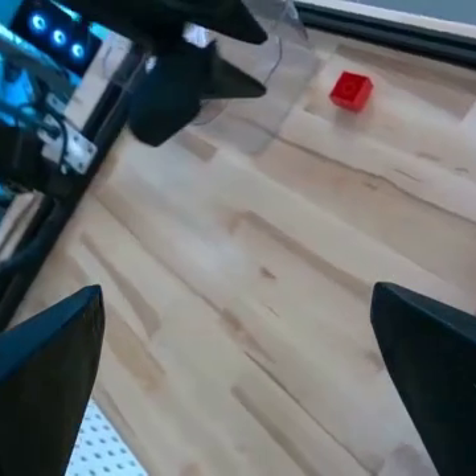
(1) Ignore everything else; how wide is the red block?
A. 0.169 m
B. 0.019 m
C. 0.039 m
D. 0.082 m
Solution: C
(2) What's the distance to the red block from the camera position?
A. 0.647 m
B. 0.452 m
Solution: B
